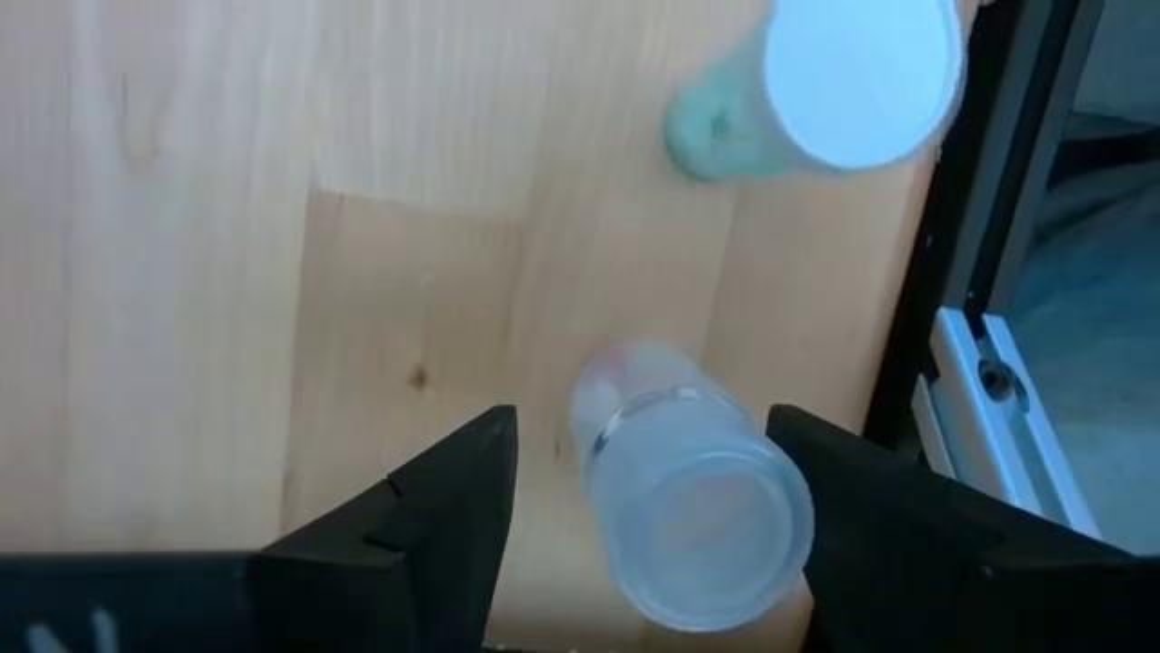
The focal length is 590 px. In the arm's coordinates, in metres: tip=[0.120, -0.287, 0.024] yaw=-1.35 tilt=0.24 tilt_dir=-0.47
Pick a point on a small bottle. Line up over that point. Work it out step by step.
Small bottle: at (698, 492)
Going straight down, the gripper lands at: (639, 434)
Offset right in the picture ≈ 0.000 m
Offset up in the picture ≈ 0.002 m
Picture right, in the arm's axes = (cos(yaw), sin(yaw)) = (cos(-1.35), sin(-1.35)) = (0.219, -0.976)
Picture up, in the arm's axes = (-sin(yaw), cos(yaw)) = (0.976, 0.219)
Move = offset right × picture right + offset up × picture up = 0.000 × (0.219, -0.976) + 0.002 × (0.976, 0.219) = (0.002, 0.000) m
New position = tip + move = (0.120, -0.287) + (0.002, 0.000) = (0.122, -0.287) m
Distance to move = √(0.002² + 0.000²) = 0.002 m
Lined up before moving (within 0.02 m)? 0.002 < 0.02, so yes
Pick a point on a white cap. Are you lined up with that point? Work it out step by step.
White cap: at (863, 55)
Going straight down, the gripper lands at: (639, 434)
Offset right in the picture ≈ 0.019 m
Offset up in the picture ≈ 0.058 m
Picture right, in the arm's axes = (cos(yaw), sin(yaw)) = (cos(-1.35), sin(-1.35)) = (0.219, -0.976)
Picture up, in the arm's axes = (-sin(yaw), cos(yaw)) = (0.976, 0.219)
Move = offset right × picture right + offset up × picture up = 0.019 × (0.219, -0.976) + 0.058 × (0.976, 0.219) = (0.061, -0.006) m
New position = tip + move = (0.120, -0.287) + (0.061, -0.006) = (0.181, -0.293) m
Distance to move = √(0.061² + (-0.006)²) = 0.061 m
Lined up (within 0.02 m)? 0.061 ≥ 0.02, so no
